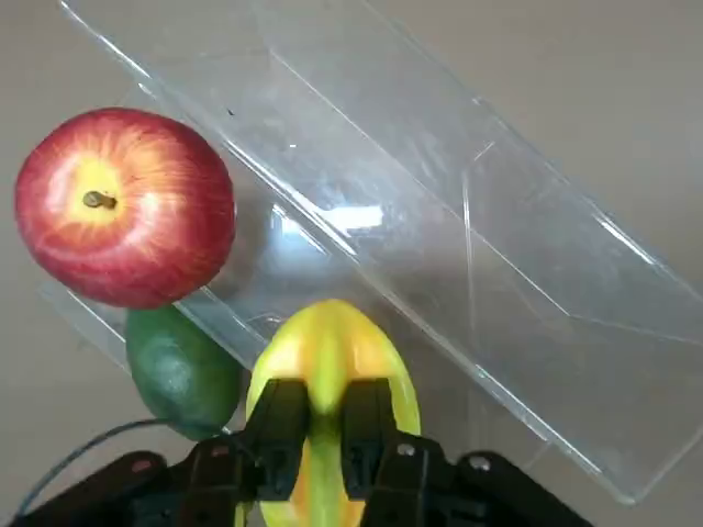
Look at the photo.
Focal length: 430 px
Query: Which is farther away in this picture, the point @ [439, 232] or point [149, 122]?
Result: point @ [439, 232]
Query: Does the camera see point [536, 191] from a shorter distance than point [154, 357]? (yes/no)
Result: no
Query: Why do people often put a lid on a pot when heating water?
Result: A lid traps heat, so the water boils sooner.
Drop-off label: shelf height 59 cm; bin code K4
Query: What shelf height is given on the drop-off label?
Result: 59 cm
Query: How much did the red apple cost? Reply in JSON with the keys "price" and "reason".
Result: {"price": null, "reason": "The photo can't tell what the apple cost."}
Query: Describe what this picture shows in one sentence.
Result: A black gripper reaches toward a yellow star fruit beside a red apple, a dark green oval fruit and a clear plastic tray on a plain beige surface.
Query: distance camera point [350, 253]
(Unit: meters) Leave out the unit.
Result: 0.307
